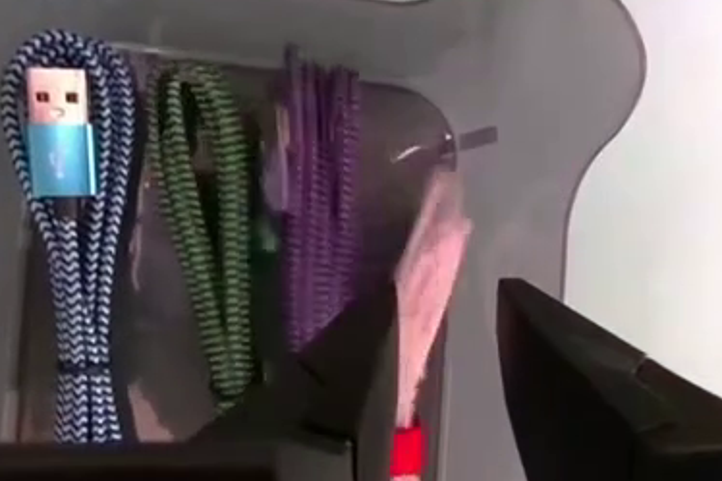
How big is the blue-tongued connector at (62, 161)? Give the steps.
Actual size ≈ 1.7 cm
Edge pixels: (62, 124), (62, 198)
Size in pixels = 198 - 124 = 74 px
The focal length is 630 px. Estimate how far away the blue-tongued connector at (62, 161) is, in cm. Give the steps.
Depth = focal length · actual size / size in pixels = 630 · 1.7 / 74 = 14.5 cm
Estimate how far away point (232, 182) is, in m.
0.162
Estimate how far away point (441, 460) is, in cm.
18.4
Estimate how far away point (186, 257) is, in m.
0.161
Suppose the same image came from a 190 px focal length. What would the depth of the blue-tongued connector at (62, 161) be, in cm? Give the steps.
Depth = focal length · actual size / size in pixels = 190 · 1.7 / 74 = 4.4 cm
